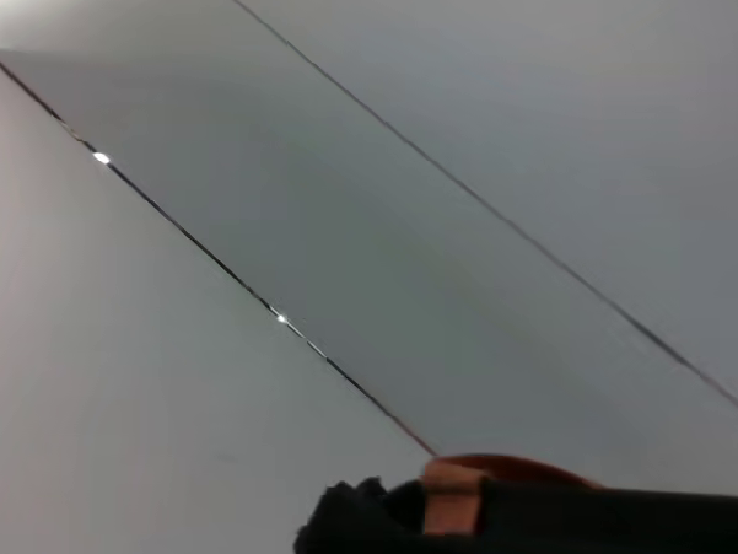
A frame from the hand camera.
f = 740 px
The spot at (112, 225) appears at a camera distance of thirty-six inches.
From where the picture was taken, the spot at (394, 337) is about thirty inches away.
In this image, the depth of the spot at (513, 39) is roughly nineteen inches.
